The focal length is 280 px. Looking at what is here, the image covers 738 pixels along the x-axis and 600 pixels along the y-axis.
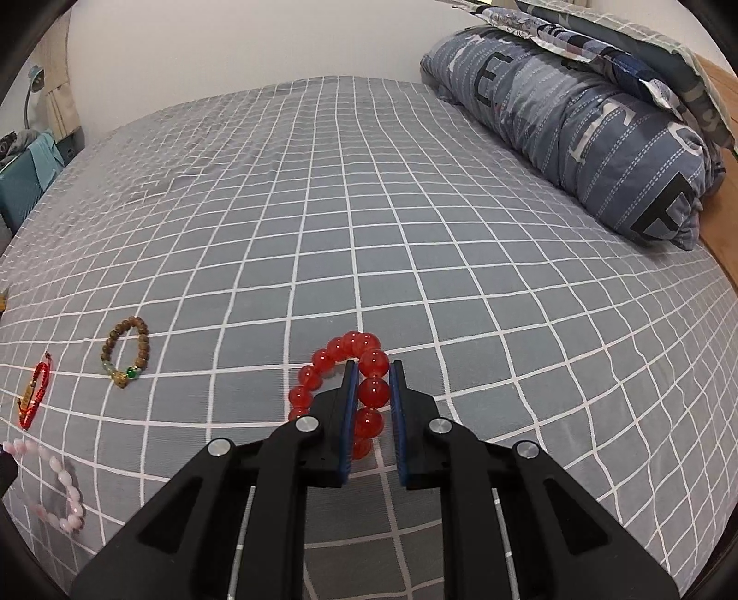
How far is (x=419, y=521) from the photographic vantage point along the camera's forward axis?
0.367 feet

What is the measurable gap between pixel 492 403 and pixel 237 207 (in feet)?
1.098

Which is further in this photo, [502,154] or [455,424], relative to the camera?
[502,154]

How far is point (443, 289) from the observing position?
0.725ft

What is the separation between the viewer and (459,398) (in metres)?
0.160

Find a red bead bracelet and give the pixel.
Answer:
(365, 369)

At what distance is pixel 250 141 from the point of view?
18.82 inches

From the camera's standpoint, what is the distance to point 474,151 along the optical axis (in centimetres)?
49.1

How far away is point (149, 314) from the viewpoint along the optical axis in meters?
0.183

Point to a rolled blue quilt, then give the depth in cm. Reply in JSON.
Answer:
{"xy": [591, 124], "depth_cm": 28.3}

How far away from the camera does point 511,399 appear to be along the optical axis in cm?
15.9

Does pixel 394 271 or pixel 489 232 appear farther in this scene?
pixel 489 232

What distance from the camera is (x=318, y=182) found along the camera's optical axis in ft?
1.169

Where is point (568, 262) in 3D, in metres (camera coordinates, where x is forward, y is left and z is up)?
(0.255, -0.207, 0.042)

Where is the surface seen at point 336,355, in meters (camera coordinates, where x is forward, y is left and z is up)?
(0.136, 0.020, -0.026)

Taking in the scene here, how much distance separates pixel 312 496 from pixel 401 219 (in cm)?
26.1

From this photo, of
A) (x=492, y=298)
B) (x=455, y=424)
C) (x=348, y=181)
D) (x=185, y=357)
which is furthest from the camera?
(x=348, y=181)

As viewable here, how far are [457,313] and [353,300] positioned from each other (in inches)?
3.04

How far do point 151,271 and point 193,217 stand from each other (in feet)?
0.329
